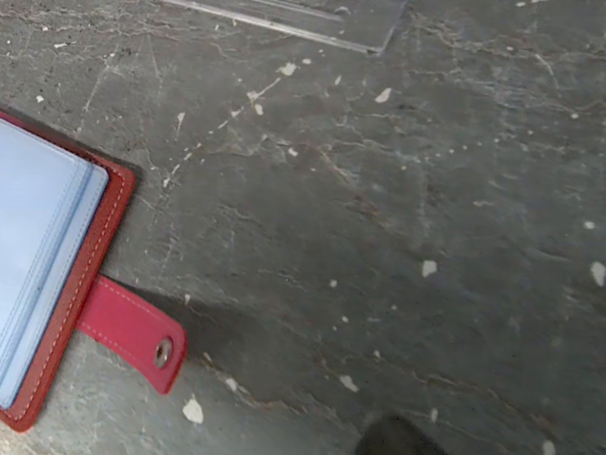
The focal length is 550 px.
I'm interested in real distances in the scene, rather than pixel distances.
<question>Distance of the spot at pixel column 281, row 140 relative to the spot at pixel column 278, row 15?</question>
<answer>5.2cm.</answer>
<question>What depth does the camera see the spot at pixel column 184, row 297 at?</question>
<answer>22.2cm.</answer>
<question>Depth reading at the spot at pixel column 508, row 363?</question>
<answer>23.0cm.</answer>
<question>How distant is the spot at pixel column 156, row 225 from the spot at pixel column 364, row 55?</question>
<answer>10.7cm.</answer>
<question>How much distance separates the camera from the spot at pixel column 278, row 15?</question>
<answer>23.8cm.</answer>
